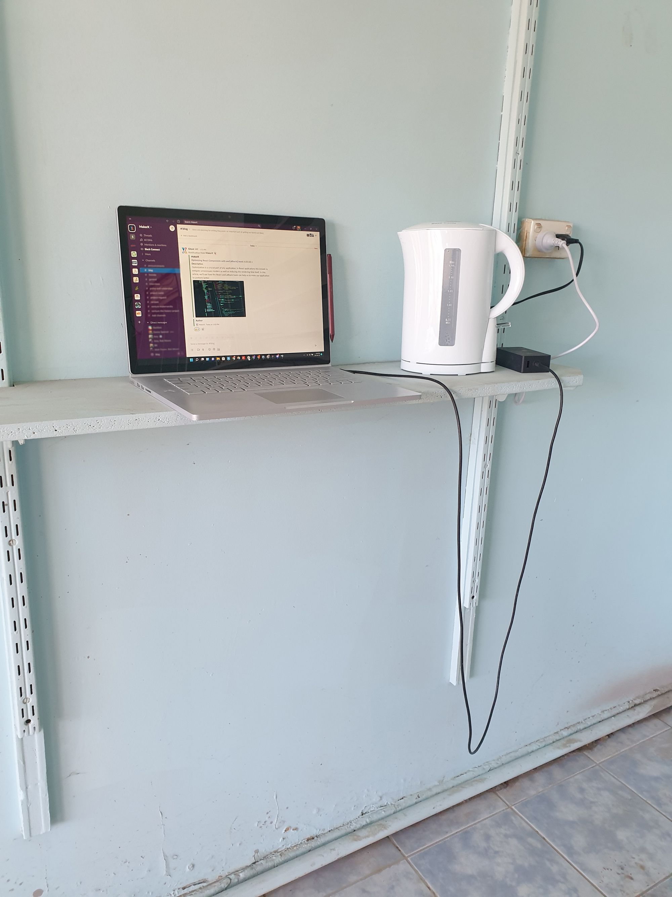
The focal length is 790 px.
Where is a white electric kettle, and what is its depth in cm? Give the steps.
Location: (454, 295)
Edges: (444, 372), (463, 223)
Size in the image = √((463 − 444)² + (372 − 223)²) = 150 px
Actual size ≈ 23.5 cm
Distance = focal length × actual size ÷ size in the image = 790 × 23.5 ÷ 150 = 123.8 cm
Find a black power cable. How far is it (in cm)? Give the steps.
Location: (460, 548)
Edges: (442, 383), (477, 749)
Size in the image = √((477 − 442)² + (749 − 383)²) = 368 px
Actual size ≈ 67.4 cm
Distance = focal length × actual size ÷ size in the image = 790 × 67.4 ÷ 368 = 144.7 cm
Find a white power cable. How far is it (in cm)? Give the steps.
Location: (581, 298)
Edges: (563, 239), (580, 348)
Size in the image = √((580 − 563)² + (348 − 239)²) = 110 px
Actual size ≈ 19.8 cm
Distance = focal length × actual size ÷ size in the image = 790 × 19.8 ÷ 110 = 142.2 cm
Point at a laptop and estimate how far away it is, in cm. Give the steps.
Location: (233, 316)
Edges: (120, 235), (418, 397)
Size in the image = √((418 − 120)² + (397 − 235)²) = 339 px
Actual size ≈ 49.9 cm
Distance = focal length × actual size ÷ size in the image = 790 × 49.9 ÷ 339 = 116.3 cm
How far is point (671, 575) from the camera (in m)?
1.951
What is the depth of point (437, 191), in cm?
135.2
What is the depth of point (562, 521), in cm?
170.7
